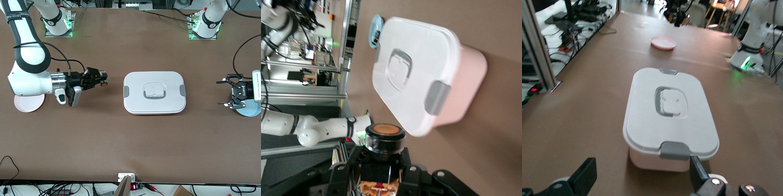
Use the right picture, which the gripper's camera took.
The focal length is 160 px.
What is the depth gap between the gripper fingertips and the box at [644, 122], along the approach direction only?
Around 0.216 meters forward.

